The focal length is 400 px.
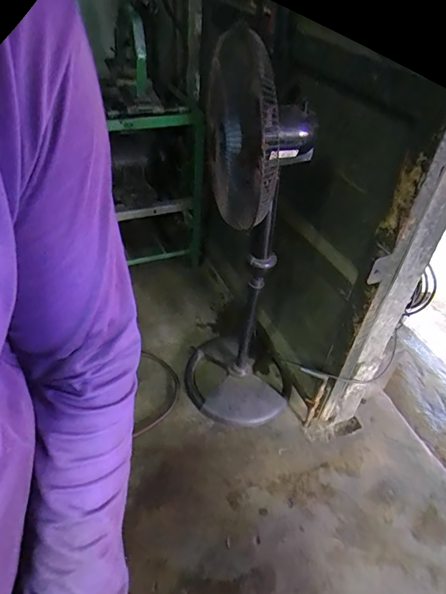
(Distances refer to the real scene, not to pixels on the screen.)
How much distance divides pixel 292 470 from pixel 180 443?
385 mm

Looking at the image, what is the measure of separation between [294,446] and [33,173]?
1363 millimetres

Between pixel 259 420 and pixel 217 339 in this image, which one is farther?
pixel 217 339

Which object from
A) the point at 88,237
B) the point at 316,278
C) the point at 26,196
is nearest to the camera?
the point at 26,196

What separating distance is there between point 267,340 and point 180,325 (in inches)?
14.88

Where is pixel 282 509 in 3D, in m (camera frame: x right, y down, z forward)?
(0.181, 0.647, 1.218)

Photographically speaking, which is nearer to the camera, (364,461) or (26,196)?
(26,196)

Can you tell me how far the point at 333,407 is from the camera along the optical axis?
1.381 metres

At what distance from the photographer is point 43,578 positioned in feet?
0.994

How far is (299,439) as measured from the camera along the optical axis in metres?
1.407

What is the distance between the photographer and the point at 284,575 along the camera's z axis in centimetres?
109.3

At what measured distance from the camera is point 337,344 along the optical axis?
1.225 m

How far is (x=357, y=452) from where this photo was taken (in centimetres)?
133.5

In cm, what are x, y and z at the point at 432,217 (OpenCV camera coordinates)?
(48.4, -18.5, 92.4)

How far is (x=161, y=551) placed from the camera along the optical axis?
1.131 metres

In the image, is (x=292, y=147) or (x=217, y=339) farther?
(x=217, y=339)

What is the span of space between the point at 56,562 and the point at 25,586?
1.16 inches

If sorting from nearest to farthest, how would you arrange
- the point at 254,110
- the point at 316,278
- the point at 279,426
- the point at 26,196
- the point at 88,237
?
the point at 26,196, the point at 88,237, the point at 254,110, the point at 316,278, the point at 279,426

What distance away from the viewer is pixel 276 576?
1.093m

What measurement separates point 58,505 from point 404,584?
1.178 metres

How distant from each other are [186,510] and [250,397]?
0.428 m

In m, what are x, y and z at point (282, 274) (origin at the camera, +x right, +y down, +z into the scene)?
(0.223, -0.085, 1.502)

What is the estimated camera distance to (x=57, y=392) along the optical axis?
315mm
